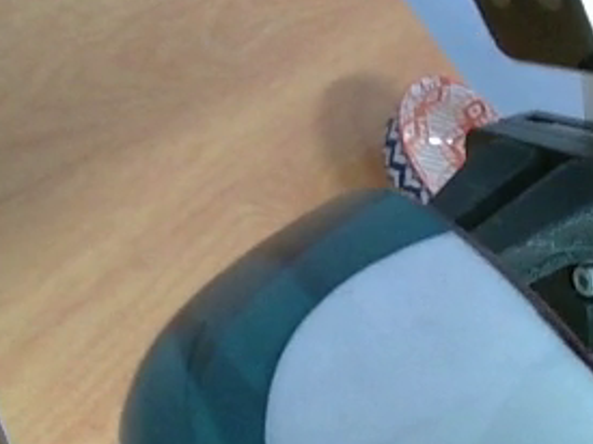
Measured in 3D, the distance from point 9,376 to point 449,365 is 34 cm.
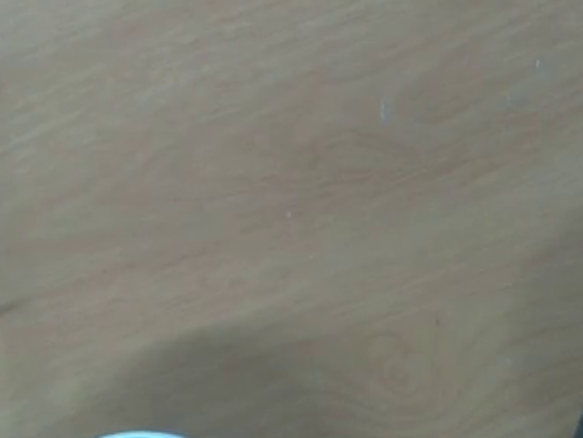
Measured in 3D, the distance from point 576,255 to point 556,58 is 8 cm.
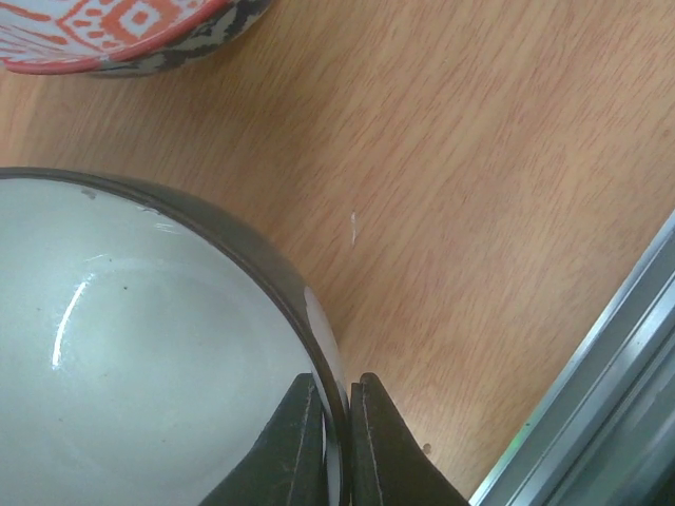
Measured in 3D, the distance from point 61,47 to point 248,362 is 10 cm.
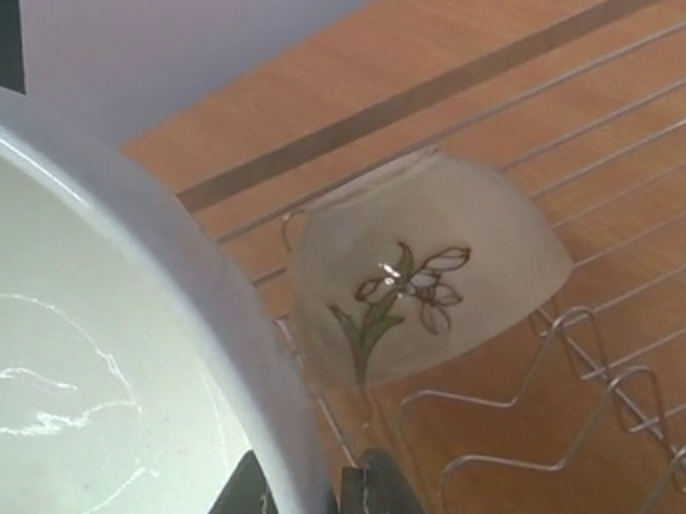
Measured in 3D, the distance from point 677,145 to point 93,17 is 46 cm.
